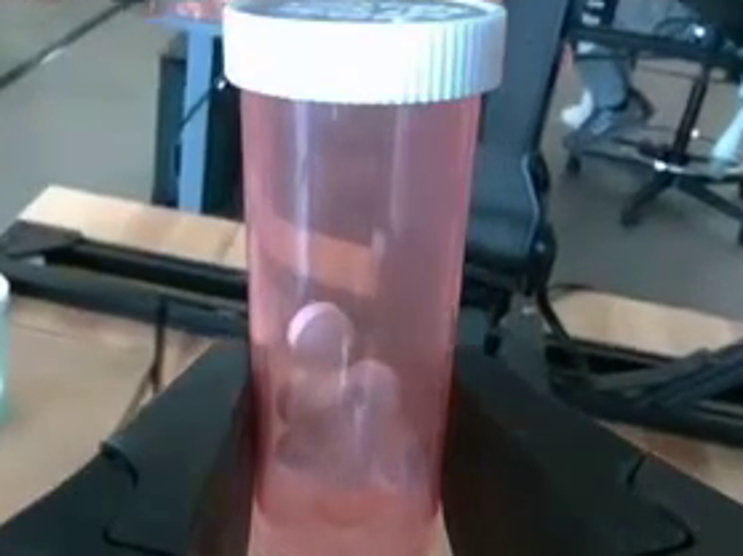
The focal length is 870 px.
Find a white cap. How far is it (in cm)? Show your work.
Pixel: (322, 44)
Endpoints: (225, 46), (503, 46)
Size in pixels = 503 − 225 = 278 px
Real size ≈ 2.7 cm
Distance = focal length × real size ÷ size in pixels = 870 × 2.7 ÷ 278 = 8.4 cm
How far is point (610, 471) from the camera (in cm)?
7.2
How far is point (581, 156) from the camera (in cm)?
298.9
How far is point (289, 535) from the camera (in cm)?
9.8
